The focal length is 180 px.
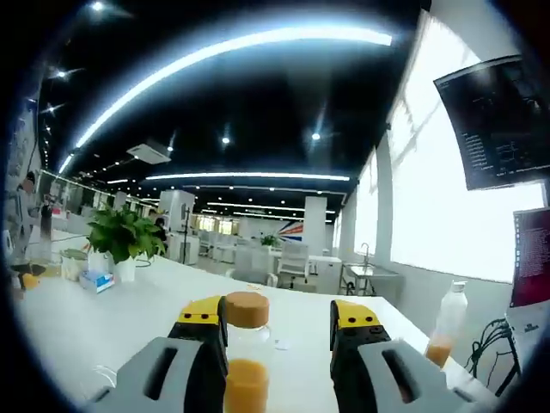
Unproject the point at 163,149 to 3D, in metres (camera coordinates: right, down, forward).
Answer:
(-2.679, -1.413, 3.255)

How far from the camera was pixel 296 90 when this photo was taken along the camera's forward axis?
2.054 metres

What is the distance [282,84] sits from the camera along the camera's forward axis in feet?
6.463

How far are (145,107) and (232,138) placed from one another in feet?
6.138

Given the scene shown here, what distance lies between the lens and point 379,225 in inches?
92.13

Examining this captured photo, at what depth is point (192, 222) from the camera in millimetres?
4821

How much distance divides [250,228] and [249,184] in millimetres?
1179

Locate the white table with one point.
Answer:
(103, 327)

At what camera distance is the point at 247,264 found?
257.5 centimetres

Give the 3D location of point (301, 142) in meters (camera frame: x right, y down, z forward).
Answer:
(0.327, -1.297, 3.193)

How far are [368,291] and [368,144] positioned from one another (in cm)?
248.4

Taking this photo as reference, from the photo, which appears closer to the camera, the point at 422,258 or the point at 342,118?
the point at 422,258

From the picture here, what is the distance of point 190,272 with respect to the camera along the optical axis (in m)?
0.980

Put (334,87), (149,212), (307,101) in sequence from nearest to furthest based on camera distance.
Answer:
(334,87), (307,101), (149,212)

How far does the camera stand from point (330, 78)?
5.818 ft

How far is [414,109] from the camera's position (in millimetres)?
1199

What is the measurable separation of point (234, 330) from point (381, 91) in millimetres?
2712

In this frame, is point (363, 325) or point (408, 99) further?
point (408, 99)
